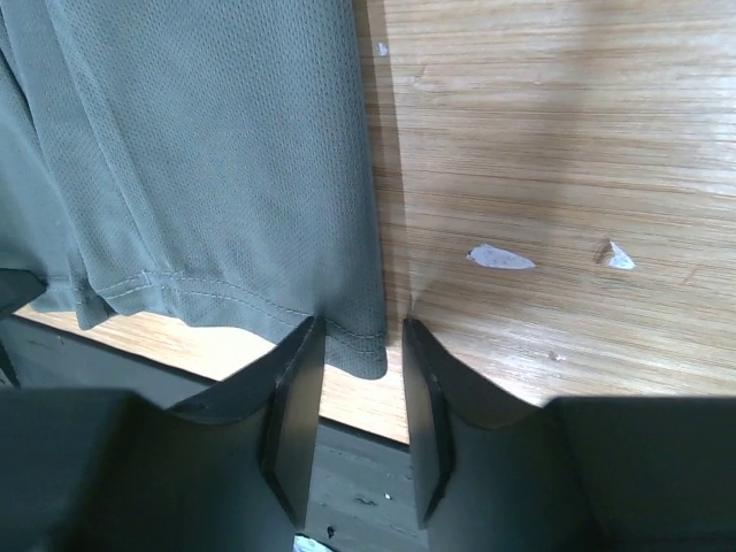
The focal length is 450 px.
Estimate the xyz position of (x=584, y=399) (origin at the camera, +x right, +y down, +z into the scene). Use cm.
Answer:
(1.7, 1.0, 3.5)

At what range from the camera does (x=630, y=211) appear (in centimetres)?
10.3

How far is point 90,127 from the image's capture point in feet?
0.476

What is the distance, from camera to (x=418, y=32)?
10.3cm

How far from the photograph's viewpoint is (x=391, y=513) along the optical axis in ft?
0.702

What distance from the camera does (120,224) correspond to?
0.165 meters

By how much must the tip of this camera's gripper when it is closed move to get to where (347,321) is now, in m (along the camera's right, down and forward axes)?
(-0.004, -0.003, -0.003)

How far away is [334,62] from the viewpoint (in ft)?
0.351

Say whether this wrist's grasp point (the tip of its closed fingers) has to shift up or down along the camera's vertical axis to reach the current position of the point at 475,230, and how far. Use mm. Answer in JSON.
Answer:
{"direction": "up", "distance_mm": 30}

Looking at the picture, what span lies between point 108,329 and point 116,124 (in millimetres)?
146

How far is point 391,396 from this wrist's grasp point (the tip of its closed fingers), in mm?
39

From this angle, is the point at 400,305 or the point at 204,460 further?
the point at 400,305

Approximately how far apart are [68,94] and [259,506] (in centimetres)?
14.2

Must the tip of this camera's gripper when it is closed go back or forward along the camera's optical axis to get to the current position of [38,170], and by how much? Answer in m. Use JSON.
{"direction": "forward", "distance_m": 0.028}

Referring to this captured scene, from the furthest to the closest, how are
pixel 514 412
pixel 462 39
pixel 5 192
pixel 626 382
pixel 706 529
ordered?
pixel 5 192, pixel 626 382, pixel 462 39, pixel 514 412, pixel 706 529

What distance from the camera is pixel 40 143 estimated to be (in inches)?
5.92

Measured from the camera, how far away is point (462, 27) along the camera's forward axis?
3.87 inches

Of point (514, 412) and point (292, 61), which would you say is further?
point (292, 61)

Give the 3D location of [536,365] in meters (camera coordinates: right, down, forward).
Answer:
(0.051, 0.027, 0.137)

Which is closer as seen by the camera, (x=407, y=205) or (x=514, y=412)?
(x=514, y=412)

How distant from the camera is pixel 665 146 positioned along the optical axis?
9.4cm

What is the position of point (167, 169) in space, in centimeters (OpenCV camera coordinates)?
(-6.6, -3.5, 14.7)

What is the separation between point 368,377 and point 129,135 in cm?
11.1

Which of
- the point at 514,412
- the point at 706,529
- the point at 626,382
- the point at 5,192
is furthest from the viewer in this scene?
the point at 5,192

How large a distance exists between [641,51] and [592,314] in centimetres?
6.4
